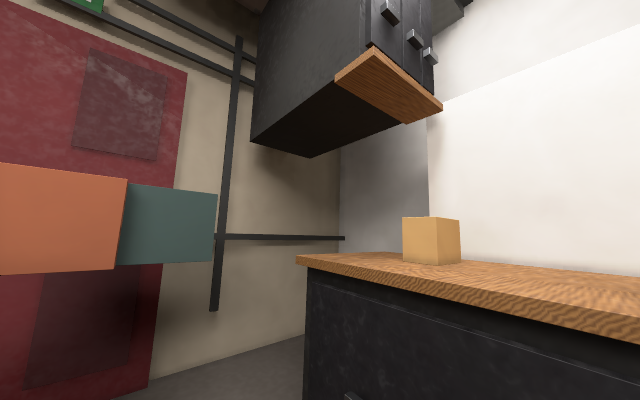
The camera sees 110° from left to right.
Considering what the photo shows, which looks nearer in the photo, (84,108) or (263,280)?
(84,108)

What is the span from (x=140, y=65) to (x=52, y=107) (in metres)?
0.560

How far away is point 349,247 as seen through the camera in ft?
8.293

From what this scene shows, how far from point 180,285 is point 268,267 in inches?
27.40

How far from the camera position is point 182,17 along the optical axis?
5.979 feet

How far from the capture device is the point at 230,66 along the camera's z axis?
2.036 metres

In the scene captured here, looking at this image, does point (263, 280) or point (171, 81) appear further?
point (263, 280)

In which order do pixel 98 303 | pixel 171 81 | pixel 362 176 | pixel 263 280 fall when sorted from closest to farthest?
1. pixel 98 303
2. pixel 171 81
3. pixel 263 280
4. pixel 362 176

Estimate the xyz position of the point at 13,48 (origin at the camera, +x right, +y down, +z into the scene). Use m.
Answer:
(-1.637, -0.809, 1.215)

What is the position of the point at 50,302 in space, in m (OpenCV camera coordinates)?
(-1.428, 0.543, 1.205)

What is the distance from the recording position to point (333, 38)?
3.538 ft

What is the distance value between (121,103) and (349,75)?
1.486 metres

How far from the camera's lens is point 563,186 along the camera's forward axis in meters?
0.885

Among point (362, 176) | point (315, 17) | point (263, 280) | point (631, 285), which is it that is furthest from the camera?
point (362, 176)

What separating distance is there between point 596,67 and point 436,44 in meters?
1.443

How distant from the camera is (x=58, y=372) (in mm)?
1201

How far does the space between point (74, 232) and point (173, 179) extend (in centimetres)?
92.6

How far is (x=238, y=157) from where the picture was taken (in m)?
2.007

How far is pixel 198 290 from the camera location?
1.723m

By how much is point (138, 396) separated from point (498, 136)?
2.438 metres

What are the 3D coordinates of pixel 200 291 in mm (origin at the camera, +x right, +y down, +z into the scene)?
(-909, 696, 1730)

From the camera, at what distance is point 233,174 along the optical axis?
6.452 feet

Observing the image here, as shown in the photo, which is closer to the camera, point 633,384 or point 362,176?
point 633,384
